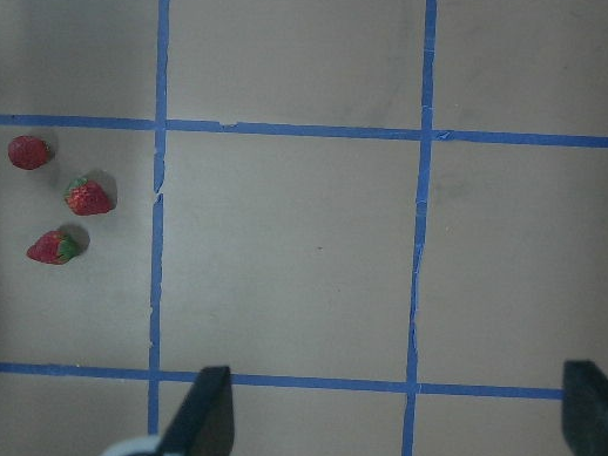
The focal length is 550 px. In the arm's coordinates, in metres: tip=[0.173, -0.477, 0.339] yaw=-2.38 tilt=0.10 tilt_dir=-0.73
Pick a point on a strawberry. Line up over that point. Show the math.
Strawberry: at (86, 197)
Where the gripper would land: (373, 242)
Error right in the image ≈ -0.250 m
Error up in the image ≈ 0.046 m
Image right, in the arm's axes = (cos(yaw), sin(yaw)) = (cos(-2.38), sin(-2.38)) = (-0.724, -0.690)
Image up, in the arm's axes = (-sin(yaw), cos(yaw)) = (0.690, -0.724)
Move = error right × image right + error up × image up = -0.250 × (-0.724, -0.690) + 0.046 × (0.690, -0.724) = (0.213, 0.139) m
Target = tip + move = (0.173, -0.477) + (0.213, 0.139) = (0.386, -0.338) m
Length of the move = √(0.213² + 0.139²) = 0.254 m
Already lined up (within 0.02 m)? 0.254 ≥ 0.02, so no
